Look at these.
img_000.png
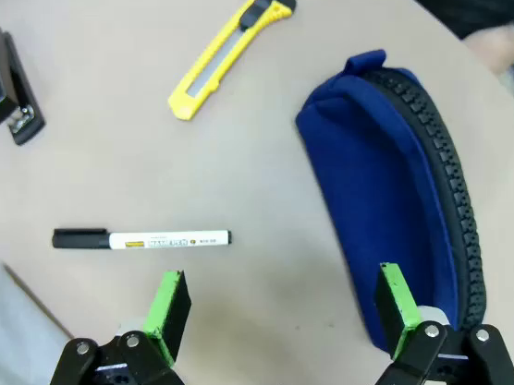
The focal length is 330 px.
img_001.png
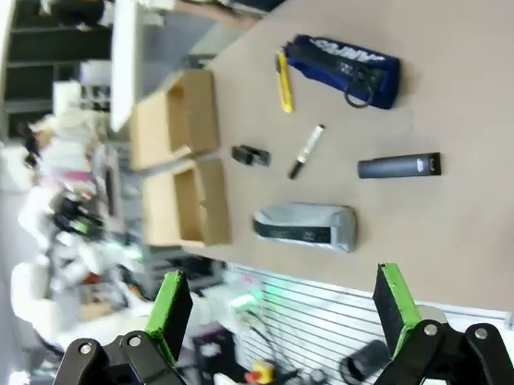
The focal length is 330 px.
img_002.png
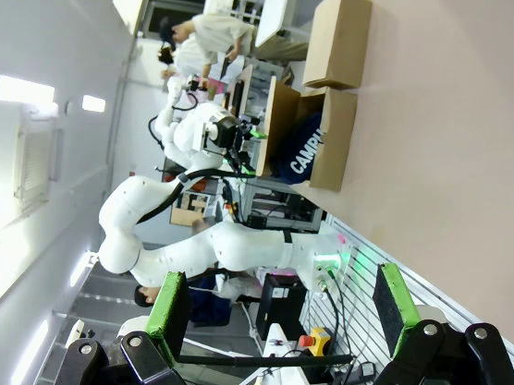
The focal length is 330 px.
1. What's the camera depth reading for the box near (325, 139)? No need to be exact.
Measured from the camera, the box near (325, 139) is 77 centimeters away.
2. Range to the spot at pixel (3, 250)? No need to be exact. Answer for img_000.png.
From the look of it, the spot at pixel (3, 250) is 22 centimeters from the camera.
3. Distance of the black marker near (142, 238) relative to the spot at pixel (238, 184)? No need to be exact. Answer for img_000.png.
The estimated distance from the black marker near (142, 238) to the spot at pixel (238, 184) is 8 centimeters.
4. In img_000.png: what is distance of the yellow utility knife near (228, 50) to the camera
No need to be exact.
The yellow utility knife near (228, 50) lies at roughly 26 centimeters from the camera.
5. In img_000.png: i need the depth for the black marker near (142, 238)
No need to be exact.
The distance between the lens and the black marker near (142, 238) is 23 centimeters.
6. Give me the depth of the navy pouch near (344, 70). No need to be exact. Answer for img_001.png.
The depth of the navy pouch near (344, 70) is 44 centimeters.
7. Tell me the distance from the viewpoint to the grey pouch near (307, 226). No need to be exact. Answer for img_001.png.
The grey pouch near (307, 226) appears at a camera distance of 55 centimeters.
